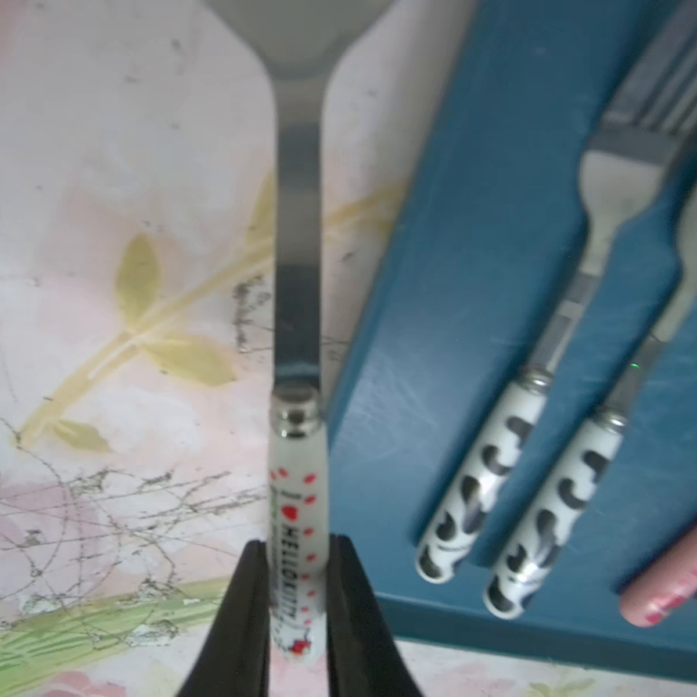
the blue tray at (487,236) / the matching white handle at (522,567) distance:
112 millimetres
